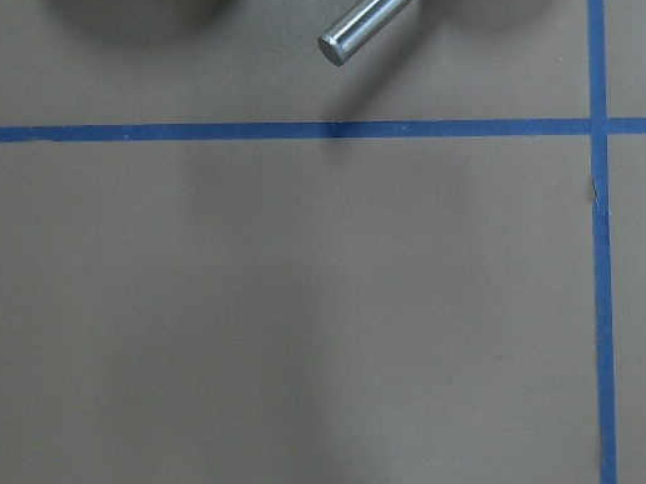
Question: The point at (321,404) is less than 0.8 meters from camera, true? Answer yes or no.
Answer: Yes.

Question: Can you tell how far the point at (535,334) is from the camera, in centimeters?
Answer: 34.3 centimeters.

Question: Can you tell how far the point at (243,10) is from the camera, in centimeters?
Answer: 35.5 centimeters.

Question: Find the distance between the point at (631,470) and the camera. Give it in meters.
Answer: 0.339 meters.

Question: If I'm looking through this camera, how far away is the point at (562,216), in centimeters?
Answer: 34.4 centimeters.

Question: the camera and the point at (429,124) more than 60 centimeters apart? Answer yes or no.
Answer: No.

